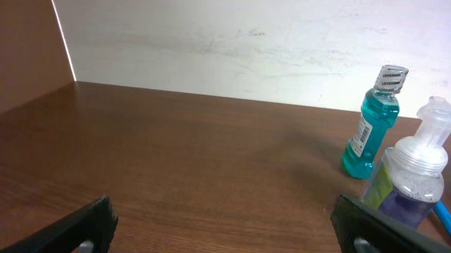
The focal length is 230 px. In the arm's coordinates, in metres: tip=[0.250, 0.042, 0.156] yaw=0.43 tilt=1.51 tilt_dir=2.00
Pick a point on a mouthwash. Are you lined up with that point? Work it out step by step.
Mouthwash: pixel (373, 122)
Where the gripper would land, going straight down: below the image
Gap right in the image ≈ 0.216 m
Gap up in the image ≈ 0.220 m
Image right, in the arm's axes = (cos(yaw), sin(yaw)) = (cos(0.43), sin(0.43)) = (0.909, 0.417)
Image up, in the arm's axes = (-sin(yaw), cos(yaw)) = (-0.417, 0.909)
Move = gap right × image right + gap up × image up = 0.216 × (0.909, 0.417) + 0.220 × (-0.417, 0.909) = (0.105, 0.290) m
Goal = tip + move = (0.250, 0.042) + (0.105, 0.290) = (0.355, 0.332) m
Distance to move = √(0.105² + 0.290²) = 0.308 m
Lined up (within 0.02 m)? 0.308 ≥ 0.02, so no
